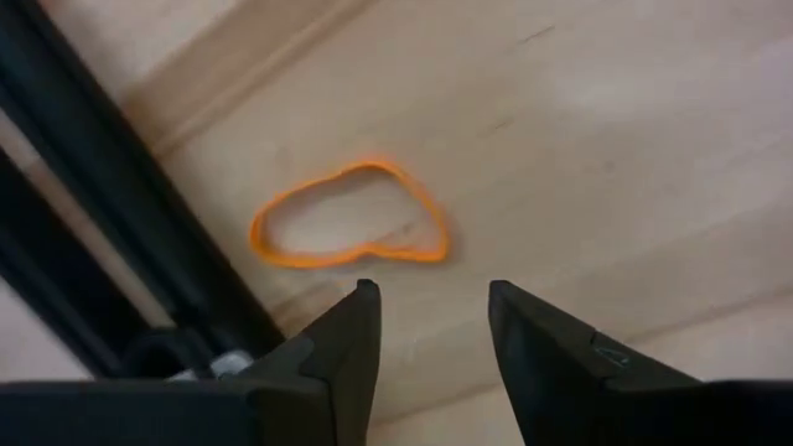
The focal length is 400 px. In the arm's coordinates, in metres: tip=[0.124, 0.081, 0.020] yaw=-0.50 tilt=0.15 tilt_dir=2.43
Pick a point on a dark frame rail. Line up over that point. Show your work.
Dark frame rail: at (110, 211)
Going straight down, the gripper lands at: (443, 249)
Error right in the picture ≈ -0.111 m
Error up in the picture ≈ 0.017 m
Picture right, in the arm's axes = (cos(yaw), sin(yaw)) = (cos(-0.50), sin(-0.50)) = (0.878, -0.479)
Picture up, in the arm's axes = (-sin(yaw), cos(yaw)) = (0.479, 0.878)
Move = error right · picture right + error up · picture up = -0.111 · (0.878, -0.479) + 0.017 · (0.479, 0.878) = (-0.089, 0.068) m
Goal = tip + move = (0.124, 0.081) + (-0.089, 0.068) = (0.035, 0.149) m
Length of the move = √((-0.089)² + 0.068²) = 0.112 m
Lined up before moving (within 0.02 m)? 0.112 ≥ 0.02, so no
